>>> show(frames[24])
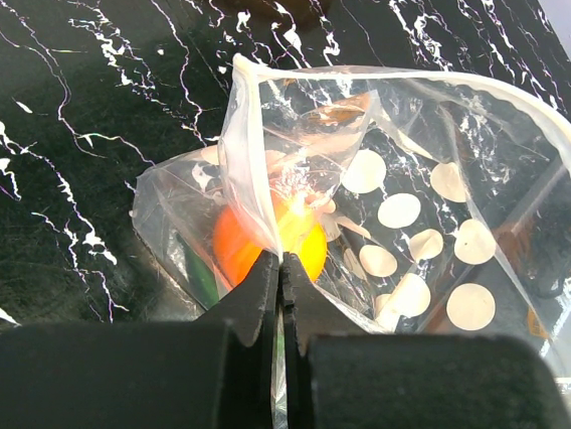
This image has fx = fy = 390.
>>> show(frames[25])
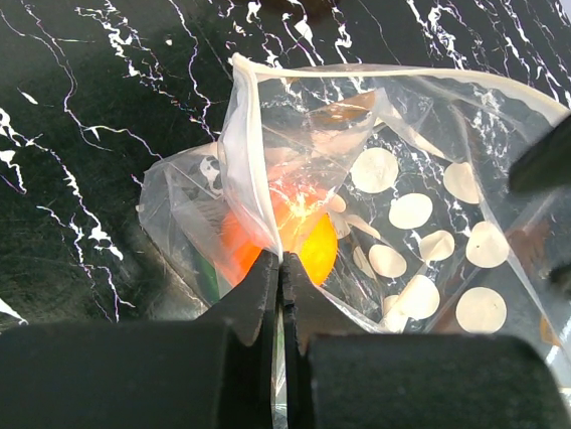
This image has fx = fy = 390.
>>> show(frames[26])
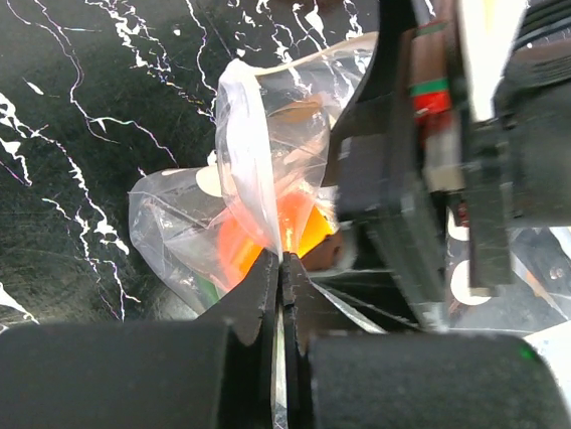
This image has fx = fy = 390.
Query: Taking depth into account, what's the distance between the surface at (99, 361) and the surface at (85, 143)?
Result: 24.9 cm
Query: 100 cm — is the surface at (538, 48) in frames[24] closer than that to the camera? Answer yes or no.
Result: yes
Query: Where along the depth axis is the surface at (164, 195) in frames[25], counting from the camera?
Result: 26.9 cm
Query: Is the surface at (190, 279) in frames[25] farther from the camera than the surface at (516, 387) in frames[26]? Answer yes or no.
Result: yes
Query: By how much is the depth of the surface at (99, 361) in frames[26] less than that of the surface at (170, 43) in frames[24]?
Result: 26.7 cm
